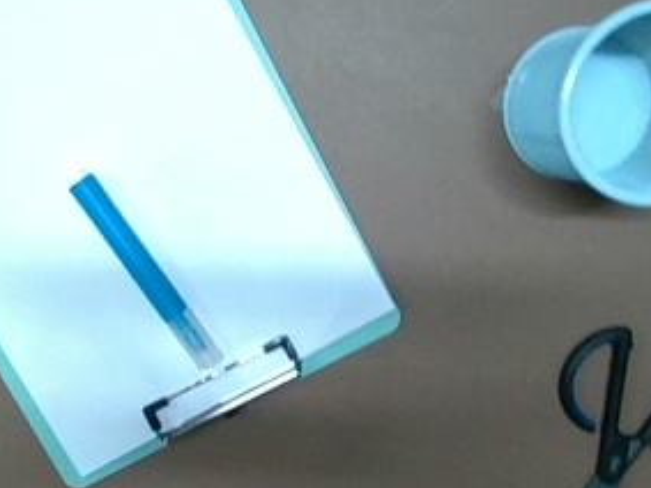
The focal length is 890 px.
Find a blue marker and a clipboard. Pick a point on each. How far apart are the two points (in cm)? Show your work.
Blue marker: at (88, 192), depth ~ 48.9 cm
Clipboard: at (67, 37), depth ~ 48.6 cm
Offset in the image plane ~ 8.5 cm
Depth offset = 48.9 - 48.6 = 0.3 cm
Distance = sqrt(offset in the image plane**2 + depth offset**2) = sqrt(8.5**2 + 0.3**2) = 8.5 cm
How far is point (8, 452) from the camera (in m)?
0.534
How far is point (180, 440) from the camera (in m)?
0.528
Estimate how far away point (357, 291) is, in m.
0.506
